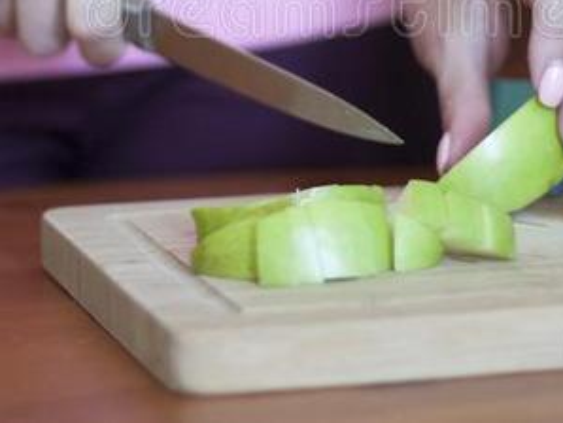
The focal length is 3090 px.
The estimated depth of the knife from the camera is 0.988 m.
